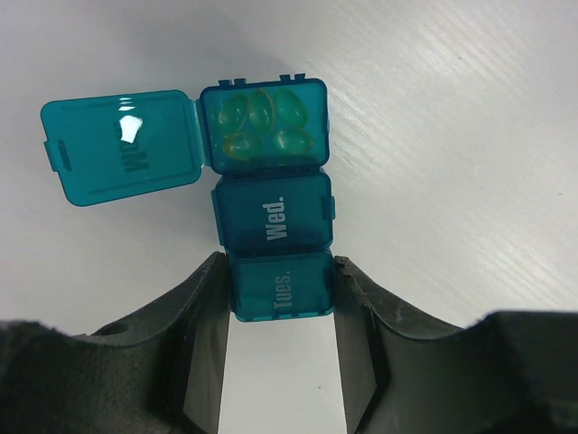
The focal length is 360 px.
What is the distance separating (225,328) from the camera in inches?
4.97

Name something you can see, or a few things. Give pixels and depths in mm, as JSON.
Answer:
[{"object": "containers", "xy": [275, 221], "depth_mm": 121}]

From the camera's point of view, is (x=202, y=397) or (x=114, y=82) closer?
(x=202, y=397)

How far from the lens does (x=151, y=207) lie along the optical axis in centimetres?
15.8

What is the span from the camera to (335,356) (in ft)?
0.644

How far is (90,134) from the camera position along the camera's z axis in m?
0.094

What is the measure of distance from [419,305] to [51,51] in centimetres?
20.0

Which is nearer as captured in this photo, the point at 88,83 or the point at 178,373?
the point at 178,373

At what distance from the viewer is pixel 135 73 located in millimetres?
138

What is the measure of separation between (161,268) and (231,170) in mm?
80

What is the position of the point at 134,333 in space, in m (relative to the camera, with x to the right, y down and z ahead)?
(-0.030, 0.022, 0.067)

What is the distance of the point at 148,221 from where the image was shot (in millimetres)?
161

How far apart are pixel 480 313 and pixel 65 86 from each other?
0.734ft

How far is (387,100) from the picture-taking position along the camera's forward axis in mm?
146

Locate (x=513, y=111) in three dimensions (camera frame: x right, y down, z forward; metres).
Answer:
(0.096, -0.046, 0.150)

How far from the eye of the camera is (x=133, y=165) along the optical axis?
10.1 centimetres

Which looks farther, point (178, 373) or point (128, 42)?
point (128, 42)

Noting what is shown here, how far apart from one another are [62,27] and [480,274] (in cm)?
21.4
